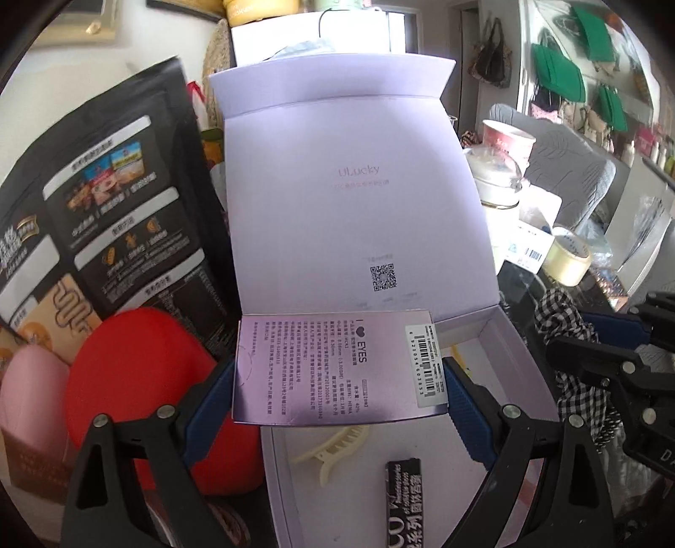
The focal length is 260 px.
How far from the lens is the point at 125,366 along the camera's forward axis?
0.086 metres

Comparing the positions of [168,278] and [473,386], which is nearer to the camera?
[473,386]

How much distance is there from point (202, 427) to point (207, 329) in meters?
0.132

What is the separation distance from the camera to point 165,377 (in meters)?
0.088

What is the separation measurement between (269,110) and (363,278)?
0.178m

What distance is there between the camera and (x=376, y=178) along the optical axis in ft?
0.652

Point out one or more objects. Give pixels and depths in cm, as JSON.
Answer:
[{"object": "open white storage box", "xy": [512, 371], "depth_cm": 19.0}, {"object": "small lilac carton", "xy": [333, 366], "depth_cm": 10.2}, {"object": "black packet", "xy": [404, 501], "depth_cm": 13.5}]

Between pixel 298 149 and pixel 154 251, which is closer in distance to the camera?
pixel 154 251

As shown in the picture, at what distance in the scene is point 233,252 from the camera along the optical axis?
189 millimetres

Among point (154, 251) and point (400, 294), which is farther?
point (400, 294)

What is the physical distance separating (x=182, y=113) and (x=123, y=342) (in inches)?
5.43

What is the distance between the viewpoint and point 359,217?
197mm

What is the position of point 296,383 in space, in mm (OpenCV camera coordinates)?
(-16, 39, 98)

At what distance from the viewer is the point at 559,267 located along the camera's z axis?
0.282 m

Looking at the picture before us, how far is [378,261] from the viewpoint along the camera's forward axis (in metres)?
0.197

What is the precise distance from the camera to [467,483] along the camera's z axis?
0.149 meters

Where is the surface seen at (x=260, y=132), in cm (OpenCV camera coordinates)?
(-6.7, -13.6, 19.4)

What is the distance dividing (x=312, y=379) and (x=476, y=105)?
2.846 metres
